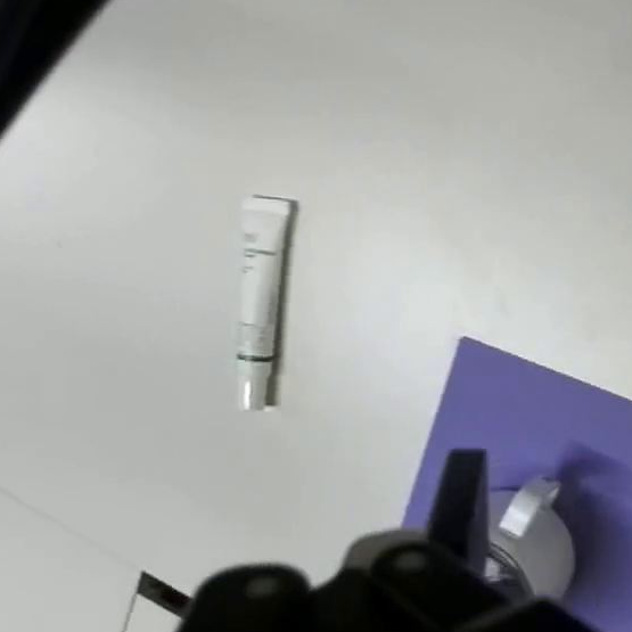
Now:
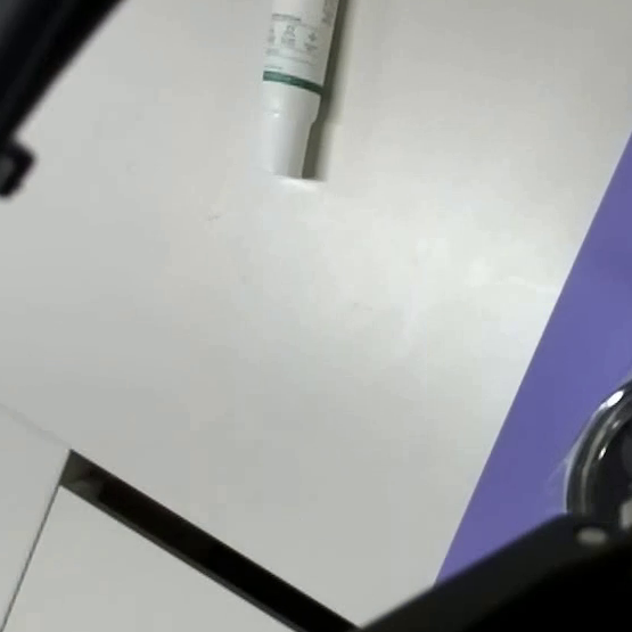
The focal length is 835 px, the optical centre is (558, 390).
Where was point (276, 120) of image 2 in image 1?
[246, 379]
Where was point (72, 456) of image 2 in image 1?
[143, 575]
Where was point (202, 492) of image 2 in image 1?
hidden
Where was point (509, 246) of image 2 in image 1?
[387, 442]
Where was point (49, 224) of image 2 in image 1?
[121, 437]
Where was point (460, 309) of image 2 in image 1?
[363, 479]
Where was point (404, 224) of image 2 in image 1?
[327, 431]
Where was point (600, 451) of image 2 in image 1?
hidden
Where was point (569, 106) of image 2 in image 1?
[413, 361]
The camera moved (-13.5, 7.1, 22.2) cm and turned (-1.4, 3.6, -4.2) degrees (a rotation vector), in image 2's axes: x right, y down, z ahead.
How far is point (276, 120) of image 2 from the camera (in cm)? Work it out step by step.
In image 1: (246, 379)
Lens distortion: small
Corrected for the turn = (246, 379) rotated by (1.4, -3.6, 4.2) degrees = (187, 333)
Disparity in y = 333 - 120 = 213 px
Pixels from centre = 333 - 390 = -57 px
Depth = (focal length * move down - pixels from centre * move ahead) / disparity = (835 * 7.1 - (-57) * 22.2) / 213 = (5928.5 - (-1265.4)) / 213 = 7193.9 / 213 = 33.8 cm
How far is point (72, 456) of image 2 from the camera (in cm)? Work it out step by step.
In image 1: (143, 575)
Lens distortion: small
Corrected for the turn = (143, 575) rotated by (1.4, -3.6, 4.2) degrees = (65, 526)
Disparity in y = 526 - 456 = 70 px
Pixels from centre = 526 - 390 = 136 px
Depth = (focal length * move down - pixels from centre * move ahead) / disparity = (835 * 7.1 - 136 * 22.2) / 70 = (5928.5 - 3019.2) / 70 = 2909.3 / 70 = 41.6 cm
